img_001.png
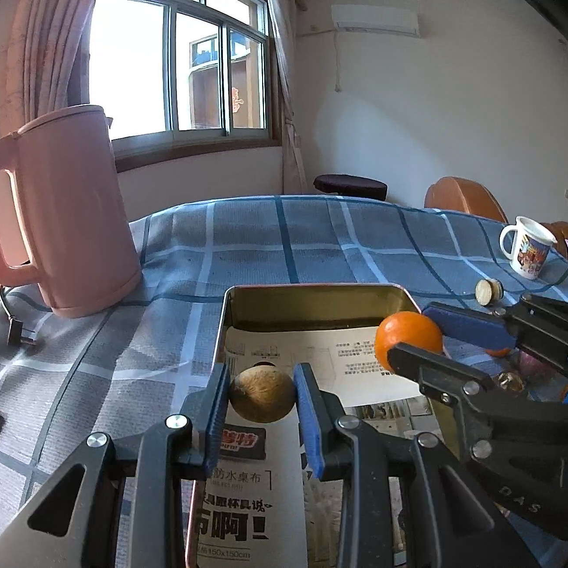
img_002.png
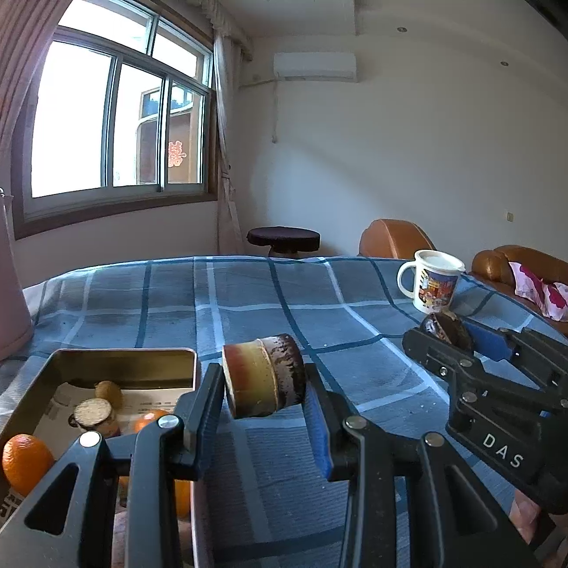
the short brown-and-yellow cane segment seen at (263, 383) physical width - 1.2 inches.
